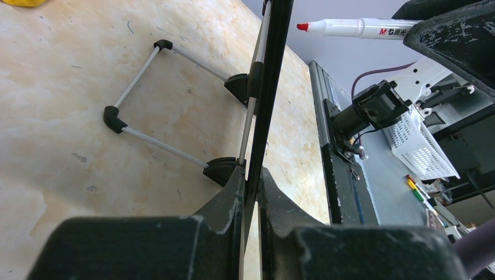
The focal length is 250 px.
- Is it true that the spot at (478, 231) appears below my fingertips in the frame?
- Yes.
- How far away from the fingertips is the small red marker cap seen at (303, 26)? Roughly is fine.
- 0.08 m.
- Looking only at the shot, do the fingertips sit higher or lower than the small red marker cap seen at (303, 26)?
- Lower.
